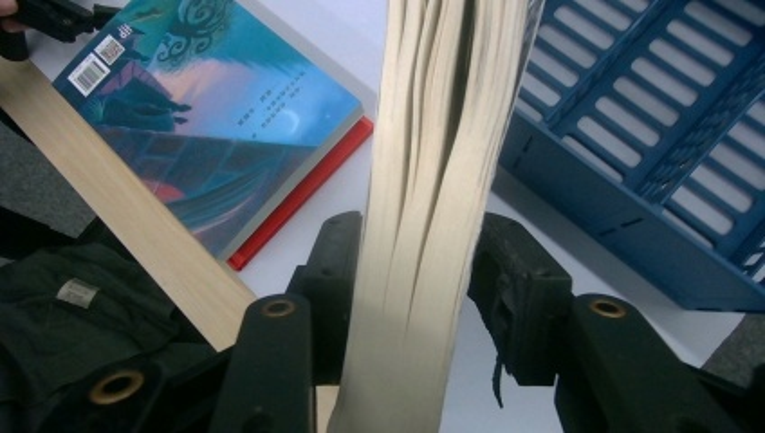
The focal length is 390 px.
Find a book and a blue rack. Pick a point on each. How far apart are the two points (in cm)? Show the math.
Book: pixel (224, 116), depth: about 32.4 cm
Blue rack: pixel (635, 141), depth: about 32.0 cm
Offset in the image plane: about 34.0 cm
Depth offset = 32.4 - 32.0 = 0.4 cm
Distance = sqrt(offset in the image plane^2 + depth offset^2) = sqrt(34.0^2 + 0.4^2) = 34.0 cm
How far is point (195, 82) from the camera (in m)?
0.334
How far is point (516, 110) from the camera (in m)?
0.250
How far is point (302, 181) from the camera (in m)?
0.342
